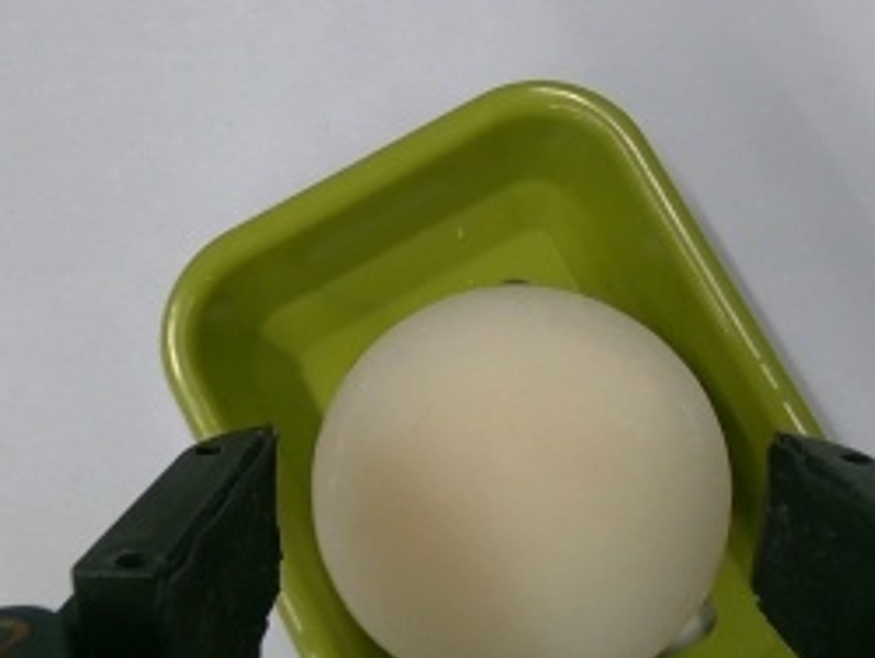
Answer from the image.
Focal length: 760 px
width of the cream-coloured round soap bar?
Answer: 62 millimetres.
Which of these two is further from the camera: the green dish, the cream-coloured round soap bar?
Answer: The green dish.
